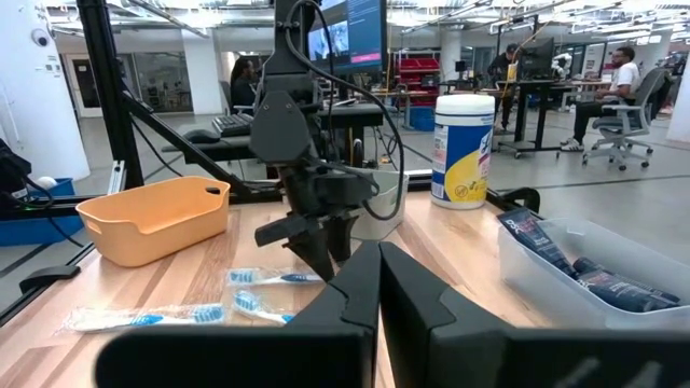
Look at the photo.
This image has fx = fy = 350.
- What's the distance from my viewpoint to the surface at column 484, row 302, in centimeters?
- Around 40.6 centimeters.
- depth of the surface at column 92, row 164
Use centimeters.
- Somewhere near 438.6 centimeters.
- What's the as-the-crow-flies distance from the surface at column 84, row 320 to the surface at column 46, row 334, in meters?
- About 0.033 meters.
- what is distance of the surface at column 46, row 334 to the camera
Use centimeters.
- Around 36.8 centimeters.
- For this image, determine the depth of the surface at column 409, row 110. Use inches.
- Somewhere near 206.2 inches.
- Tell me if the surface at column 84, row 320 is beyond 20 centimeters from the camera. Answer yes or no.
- Yes.
